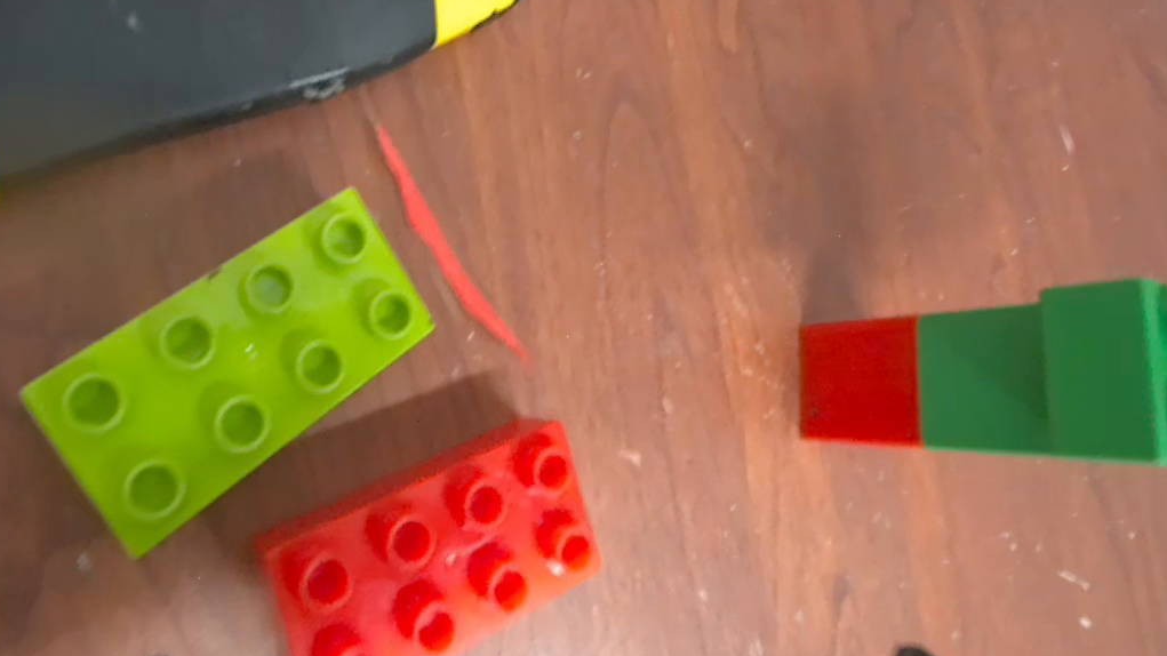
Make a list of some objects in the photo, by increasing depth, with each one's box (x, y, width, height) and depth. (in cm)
lime green toy brick: [22, 191, 411, 366], 12.9 cm
lime green toy brick: [917, 304, 135, 151], 17.9 cm
red toy brick: [801, 317, 121, 129], 20.7 cm

